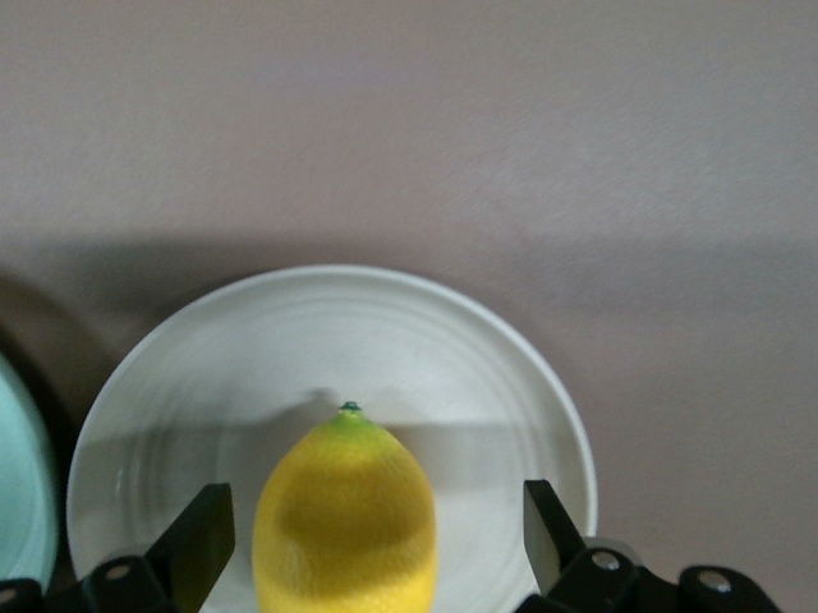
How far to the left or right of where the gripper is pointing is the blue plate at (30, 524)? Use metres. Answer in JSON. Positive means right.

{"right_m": -0.132}

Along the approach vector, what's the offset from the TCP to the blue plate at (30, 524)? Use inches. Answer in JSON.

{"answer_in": 0.7}

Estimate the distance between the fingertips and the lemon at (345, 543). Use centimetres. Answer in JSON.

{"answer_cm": 2.9}

